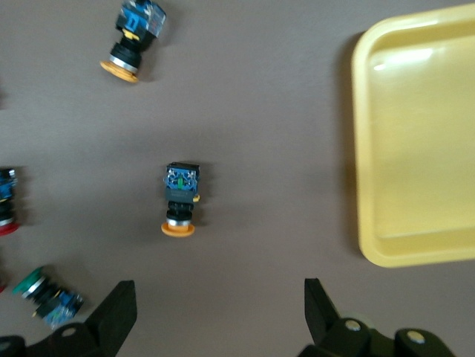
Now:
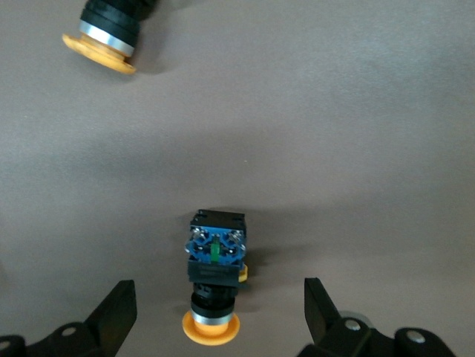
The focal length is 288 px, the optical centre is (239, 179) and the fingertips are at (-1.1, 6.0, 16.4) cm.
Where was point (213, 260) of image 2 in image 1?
[179, 188]
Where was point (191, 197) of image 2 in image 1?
[168, 154]
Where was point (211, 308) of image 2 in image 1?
[177, 216]
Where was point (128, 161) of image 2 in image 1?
[131, 132]
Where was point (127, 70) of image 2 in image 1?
[134, 81]
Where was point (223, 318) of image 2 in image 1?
[184, 222]
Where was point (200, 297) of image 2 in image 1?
[172, 209]
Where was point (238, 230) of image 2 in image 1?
[193, 171]
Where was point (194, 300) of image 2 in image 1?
[168, 212]
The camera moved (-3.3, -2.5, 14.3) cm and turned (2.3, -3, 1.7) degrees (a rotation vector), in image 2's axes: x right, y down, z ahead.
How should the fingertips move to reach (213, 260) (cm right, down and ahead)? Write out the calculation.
Match in image 1: (179, 188)
Lens distortion: small
Without the rotation = (179, 188) rotated by (-2.3, 3, -1.7) degrees = (195, 201)
Parallax in y = 201 - 260 = -59 px
Pixels from centre = 201 - 179 = 22 px
Depth = (focal length × move down - pixels from centre × move ahead) / parallax = (288 × (-2.5) - 22 × 14.3) / (-59) = (-720 - 314.6) / (-59) = -1034.6 / (-59) = 17.5 cm
Right of the camera = (x - centre x) × depth / focal length = (213 - 239) × 17.5 / 288 = -1.6 cm
Down from the camera = (y - centre y) × depth / focal length = (260 - 179) × 17.5 / 288 = 4.9 cm
From the fingertips = (right, down, depth) - fingertips = (-1.6, 4.9, 17.5) - (-1.1, 6.0, 16.4) = (-0.5, -1.1, 1.1) cm
If I closed now, would that point be between the fingertips? maybe
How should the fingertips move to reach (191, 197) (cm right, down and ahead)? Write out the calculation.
Match in image 1: (168, 154)
Lens distortion: small
Without the rotation = (168, 154) rotated by (-2.3, 3, -1.7) degrees = (183, 168)
Parallax in y = 168 - 197 = -29 px
Pixels from centre = 168 - 179 = -11 px
Depth = (focal length × move down - pixels from centre × move ahead) / parallax = (288 × (-2.5) - (-11) × 14.3) / (-29) = (-720 - (-157.3)) / (-29) = -562.7 / (-29) = 19.4 cm
Right of the camera = (x - centre x) × depth / focal length = (191 - 239) × 19.4 / 288 = -3.2 cm
Down from the camera = (y - centre y) × depth / focal length = (197 - 179) × 19.4 / 288 = 1.2 cm
From the fingertips = (right, down, depth) - fingertips = (-3.2, 1.2, 19.4) - (-1.1, 6.0, 16.4) = (-2.1, -4.8, 3.0) cm
If I closed now, would that point be between the fingertips? no
